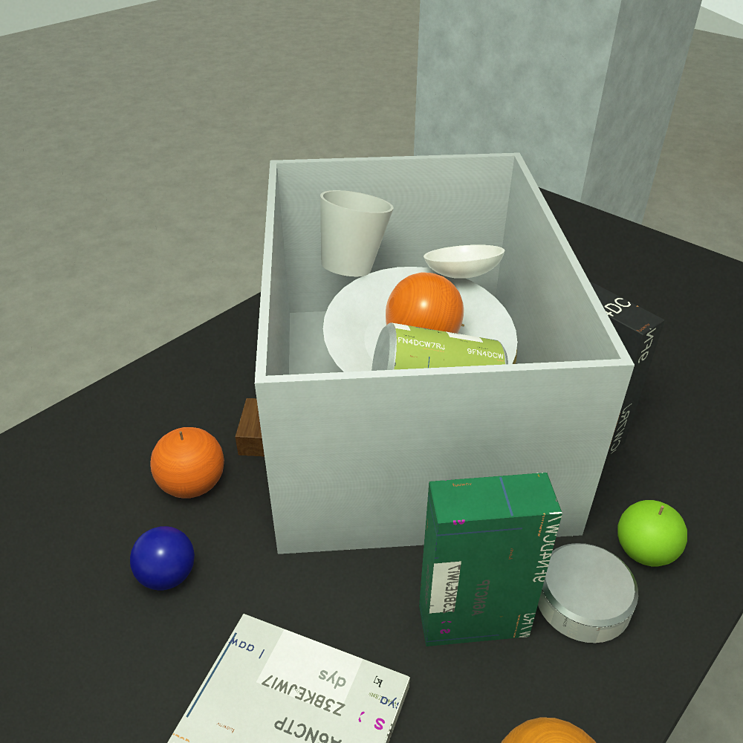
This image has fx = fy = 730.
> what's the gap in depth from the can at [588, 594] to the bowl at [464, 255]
Approximately 21.7 cm.
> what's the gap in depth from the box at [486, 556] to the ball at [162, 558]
Approximately 8.7 cm.
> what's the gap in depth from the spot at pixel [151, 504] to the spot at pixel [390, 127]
Approximately 258.2 cm.
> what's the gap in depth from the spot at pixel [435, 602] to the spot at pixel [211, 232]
Approximately 202.2 cm.
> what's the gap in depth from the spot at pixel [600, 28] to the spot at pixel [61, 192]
Approximately 113.1 cm.
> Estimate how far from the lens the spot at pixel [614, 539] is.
The depth is 72.2 cm.
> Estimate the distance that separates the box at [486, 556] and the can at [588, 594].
Around 13.8 cm.
